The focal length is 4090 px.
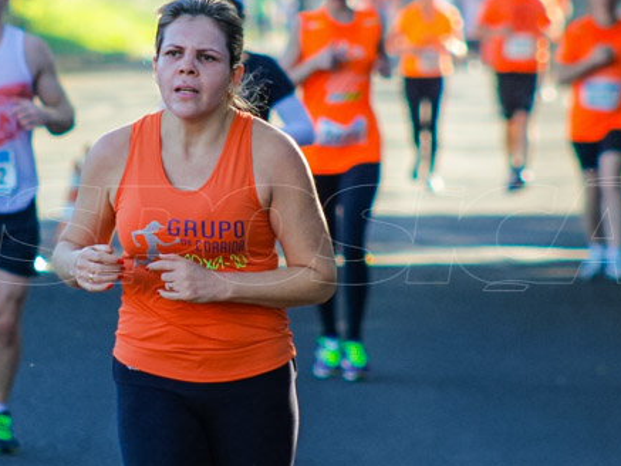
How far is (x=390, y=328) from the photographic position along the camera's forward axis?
74.0 feet

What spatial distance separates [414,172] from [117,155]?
30.2m

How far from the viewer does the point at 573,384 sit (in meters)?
19.3

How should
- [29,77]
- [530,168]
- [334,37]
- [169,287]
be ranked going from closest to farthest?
[169,287] → [29,77] → [334,37] → [530,168]

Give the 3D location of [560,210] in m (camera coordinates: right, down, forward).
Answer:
(2.13, -0.19, 34.97)

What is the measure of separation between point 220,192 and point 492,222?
78.8ft

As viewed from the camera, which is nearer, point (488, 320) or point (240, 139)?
point (240, 139)

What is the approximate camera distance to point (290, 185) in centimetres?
904

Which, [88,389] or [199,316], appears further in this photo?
[88,389]

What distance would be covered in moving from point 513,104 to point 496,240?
23.4 feet

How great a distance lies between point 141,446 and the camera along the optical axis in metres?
9.06

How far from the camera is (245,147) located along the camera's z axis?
9.07 m

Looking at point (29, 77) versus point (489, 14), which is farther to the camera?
point (489, 14)

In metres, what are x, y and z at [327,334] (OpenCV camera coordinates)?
(0.08, 0.48, 19.16)

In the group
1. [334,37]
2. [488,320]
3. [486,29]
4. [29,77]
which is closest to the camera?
[29,77]

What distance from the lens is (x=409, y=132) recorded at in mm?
52661

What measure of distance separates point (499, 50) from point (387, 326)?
566 inches

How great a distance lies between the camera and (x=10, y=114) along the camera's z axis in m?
15.6

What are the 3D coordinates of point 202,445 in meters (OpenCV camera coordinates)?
(-0.24, 0.47, 9.13)

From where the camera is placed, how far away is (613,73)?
24824 millimetres

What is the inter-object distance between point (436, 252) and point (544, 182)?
10870 mm

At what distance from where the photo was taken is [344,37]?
1972 cm

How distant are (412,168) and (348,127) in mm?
22327
